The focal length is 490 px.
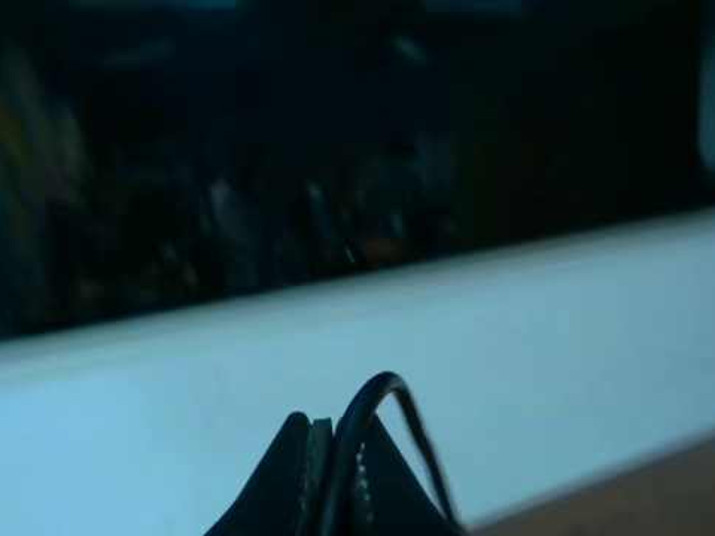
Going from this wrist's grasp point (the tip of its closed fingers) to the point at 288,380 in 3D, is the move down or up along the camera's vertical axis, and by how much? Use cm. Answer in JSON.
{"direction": "down", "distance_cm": 9.7}

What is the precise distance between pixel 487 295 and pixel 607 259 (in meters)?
0.21

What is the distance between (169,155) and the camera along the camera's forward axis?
527 mm

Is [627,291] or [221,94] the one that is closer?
[221,94]

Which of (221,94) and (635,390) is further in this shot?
(635,390)

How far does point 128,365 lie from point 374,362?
11.14 inches

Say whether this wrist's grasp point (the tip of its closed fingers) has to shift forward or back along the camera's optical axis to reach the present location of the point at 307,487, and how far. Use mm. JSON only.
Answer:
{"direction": "back", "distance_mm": 24}

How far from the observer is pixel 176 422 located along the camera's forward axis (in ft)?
1.70

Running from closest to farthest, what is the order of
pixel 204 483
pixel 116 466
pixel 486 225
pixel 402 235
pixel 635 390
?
pixel 116 466, pixel 204 483, pixel 402 235, pixel 486 225, pixel 635 390

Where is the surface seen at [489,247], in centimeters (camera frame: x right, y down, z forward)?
(19.8, -3.0, 74.4)

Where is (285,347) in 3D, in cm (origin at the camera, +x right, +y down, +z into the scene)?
(-8.4, 9.2, 55.5)

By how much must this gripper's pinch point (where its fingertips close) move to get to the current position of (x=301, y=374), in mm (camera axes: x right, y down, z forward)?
(-61, 92, 473)

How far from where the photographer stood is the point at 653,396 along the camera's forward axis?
81.4 cm

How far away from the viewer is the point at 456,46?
644mm

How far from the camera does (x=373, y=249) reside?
2.108 feet

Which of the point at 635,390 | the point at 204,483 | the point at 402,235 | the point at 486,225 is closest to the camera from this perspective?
the point at 204,483

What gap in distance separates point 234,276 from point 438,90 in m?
0.36

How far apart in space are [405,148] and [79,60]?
38.6 centimetres

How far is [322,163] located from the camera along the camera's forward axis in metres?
0.60

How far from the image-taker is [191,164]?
537mm

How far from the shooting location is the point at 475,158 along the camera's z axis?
2.247 feet

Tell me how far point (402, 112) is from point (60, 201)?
0.42 metres

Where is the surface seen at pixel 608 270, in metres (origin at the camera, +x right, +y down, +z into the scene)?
(0.370, 0.003, 0.731)

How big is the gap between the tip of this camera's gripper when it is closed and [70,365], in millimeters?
475

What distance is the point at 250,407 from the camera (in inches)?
21.61

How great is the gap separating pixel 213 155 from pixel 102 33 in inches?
6.40

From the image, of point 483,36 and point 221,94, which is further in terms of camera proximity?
point 483,36
